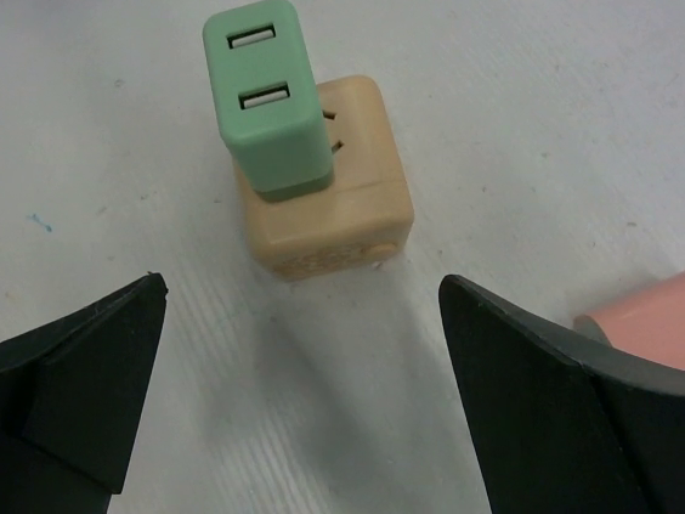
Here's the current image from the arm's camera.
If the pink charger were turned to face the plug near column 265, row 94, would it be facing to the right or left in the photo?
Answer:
left
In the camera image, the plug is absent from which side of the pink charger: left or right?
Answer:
right
